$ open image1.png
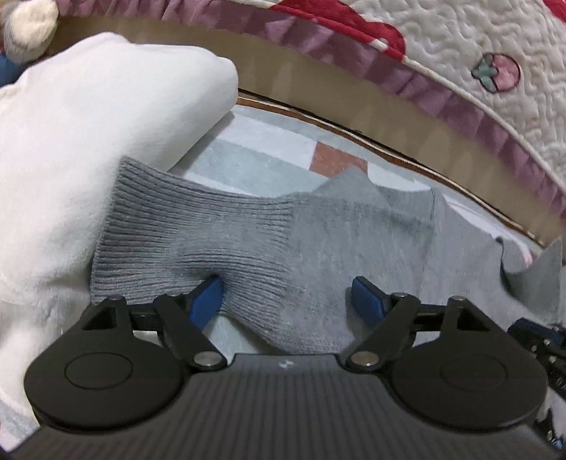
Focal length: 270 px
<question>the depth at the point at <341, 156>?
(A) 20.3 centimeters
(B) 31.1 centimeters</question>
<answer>B</answer>
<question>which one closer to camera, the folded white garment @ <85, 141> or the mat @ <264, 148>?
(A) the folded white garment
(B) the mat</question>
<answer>A</answer>
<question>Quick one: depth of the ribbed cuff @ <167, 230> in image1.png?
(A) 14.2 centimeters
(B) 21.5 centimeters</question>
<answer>A</answer>
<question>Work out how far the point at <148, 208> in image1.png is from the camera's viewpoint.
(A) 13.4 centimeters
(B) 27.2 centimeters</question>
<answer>A</answer>
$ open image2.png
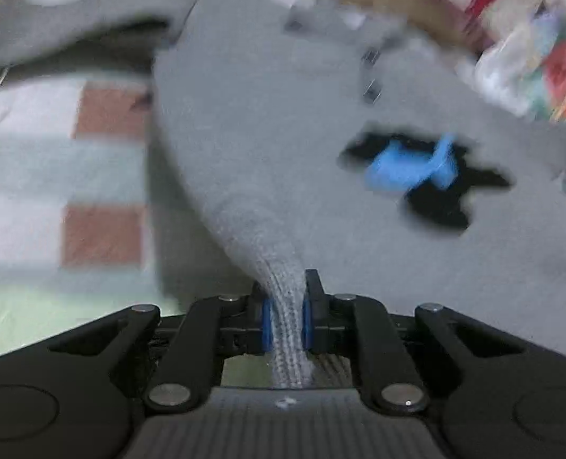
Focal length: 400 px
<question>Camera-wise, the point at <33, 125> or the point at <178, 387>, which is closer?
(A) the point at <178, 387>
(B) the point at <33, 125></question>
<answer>A</answer>
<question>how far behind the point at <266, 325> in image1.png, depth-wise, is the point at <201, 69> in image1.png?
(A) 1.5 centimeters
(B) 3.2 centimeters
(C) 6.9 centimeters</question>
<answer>C</answer>
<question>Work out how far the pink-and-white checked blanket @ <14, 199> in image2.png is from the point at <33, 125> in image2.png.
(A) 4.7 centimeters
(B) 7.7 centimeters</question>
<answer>B</answer>
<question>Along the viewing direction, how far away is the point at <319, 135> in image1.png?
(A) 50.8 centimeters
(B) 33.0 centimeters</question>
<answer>B</answer>
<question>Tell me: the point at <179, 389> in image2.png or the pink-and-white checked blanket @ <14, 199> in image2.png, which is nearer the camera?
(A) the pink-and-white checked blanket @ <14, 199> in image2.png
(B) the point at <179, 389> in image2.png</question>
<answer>B</answer>
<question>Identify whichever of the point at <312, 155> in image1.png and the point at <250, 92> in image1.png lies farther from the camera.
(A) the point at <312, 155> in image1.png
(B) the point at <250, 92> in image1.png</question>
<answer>B</answer>
